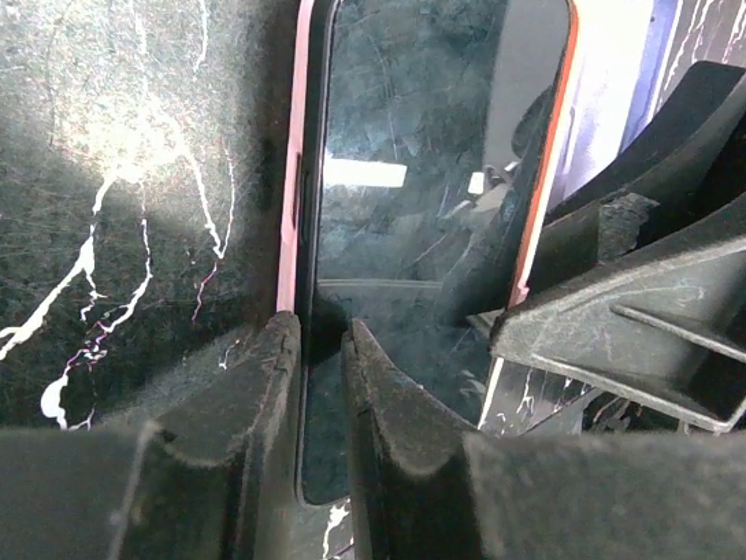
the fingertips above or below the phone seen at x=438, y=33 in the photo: Below
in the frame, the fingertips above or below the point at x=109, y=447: Above
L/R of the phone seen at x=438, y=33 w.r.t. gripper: Right
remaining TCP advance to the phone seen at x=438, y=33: 3.5 centimetres
